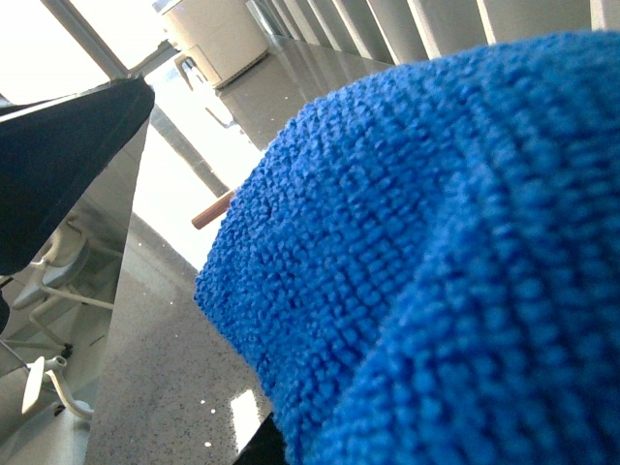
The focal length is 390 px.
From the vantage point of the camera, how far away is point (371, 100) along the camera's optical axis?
0.071 metres

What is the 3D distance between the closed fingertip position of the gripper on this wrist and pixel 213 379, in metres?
0.346

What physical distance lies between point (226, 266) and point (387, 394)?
0.046 meters

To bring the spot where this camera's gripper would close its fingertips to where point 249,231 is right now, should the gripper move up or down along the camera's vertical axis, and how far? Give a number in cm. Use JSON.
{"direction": "up", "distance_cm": 2.4}

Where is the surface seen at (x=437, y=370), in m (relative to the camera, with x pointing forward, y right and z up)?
(0.048, 0.016, -0.017)

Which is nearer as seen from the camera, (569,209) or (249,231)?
(569,209)

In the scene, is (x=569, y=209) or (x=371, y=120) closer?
(x=569, y=209)

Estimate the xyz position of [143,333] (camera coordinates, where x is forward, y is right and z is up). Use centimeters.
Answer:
(54.4, -23.6, -13.7)

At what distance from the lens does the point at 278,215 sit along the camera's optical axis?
0.074m

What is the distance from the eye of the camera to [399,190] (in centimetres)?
6.1

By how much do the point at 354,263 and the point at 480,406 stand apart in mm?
27

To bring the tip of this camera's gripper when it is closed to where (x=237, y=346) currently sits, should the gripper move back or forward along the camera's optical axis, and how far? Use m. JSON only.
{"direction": "back", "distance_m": 0.019}

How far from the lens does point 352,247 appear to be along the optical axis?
2.49 inches

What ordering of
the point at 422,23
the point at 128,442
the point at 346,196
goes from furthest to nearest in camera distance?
1. the point at 422,23
2. the point at 128,442
3. the point at 346,196

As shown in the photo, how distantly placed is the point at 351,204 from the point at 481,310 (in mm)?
27

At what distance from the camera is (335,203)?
6.7 cm

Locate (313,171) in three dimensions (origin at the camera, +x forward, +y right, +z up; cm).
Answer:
(7.1, 0.1, 1.2)

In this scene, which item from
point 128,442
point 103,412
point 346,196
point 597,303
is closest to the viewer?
point 597,303

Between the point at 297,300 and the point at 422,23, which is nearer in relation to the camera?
the point at 297,300

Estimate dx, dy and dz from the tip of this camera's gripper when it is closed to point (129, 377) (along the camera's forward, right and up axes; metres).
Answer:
(0.387, -0.238, -0.156)

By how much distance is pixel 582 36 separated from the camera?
0.203 feet

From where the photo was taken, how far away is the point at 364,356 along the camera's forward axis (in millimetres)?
60

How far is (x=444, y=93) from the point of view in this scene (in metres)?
0.062

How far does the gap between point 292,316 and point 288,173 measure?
28 millimetres

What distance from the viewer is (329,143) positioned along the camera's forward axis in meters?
0.071

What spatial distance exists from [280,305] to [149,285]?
636 mm

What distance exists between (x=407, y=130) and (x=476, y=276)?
0.028m
